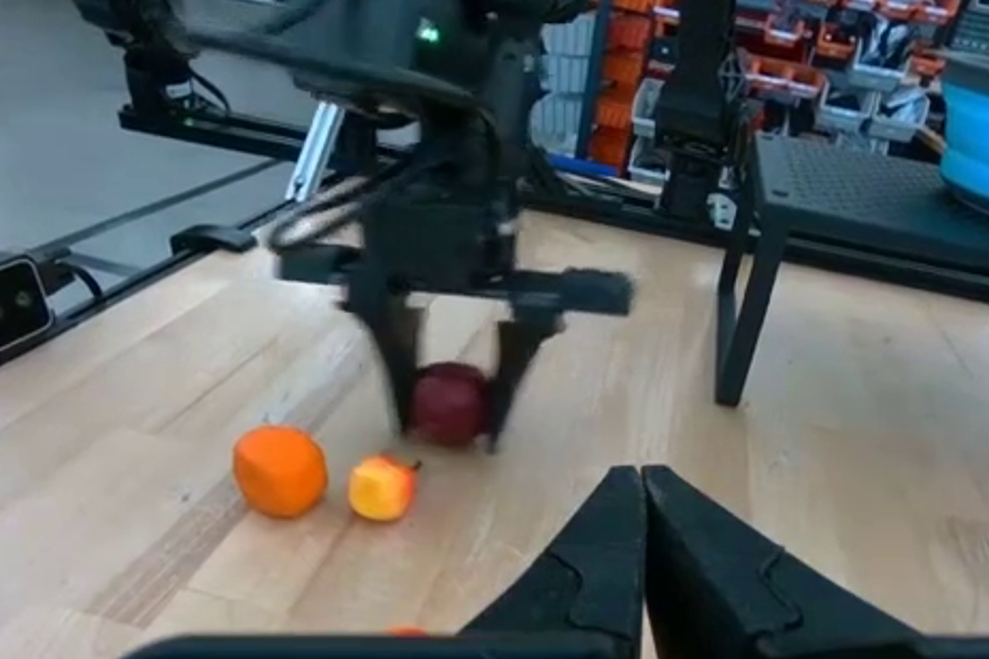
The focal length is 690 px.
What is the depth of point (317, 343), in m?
0.451
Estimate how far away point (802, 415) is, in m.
0.461
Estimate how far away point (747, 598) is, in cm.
6.3
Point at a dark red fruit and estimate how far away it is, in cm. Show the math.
Location: (449, 390)
Edge pixels: (444, 446), (455, 364)
Apparent size = sqrt((455 - 444)^2 + (446 - 364)^2) = 83 px
Real size ≈ 4.5 cm
Depth = focal length * real size / apparent size = 690 * 4.5 / 83 = 37.4 cm
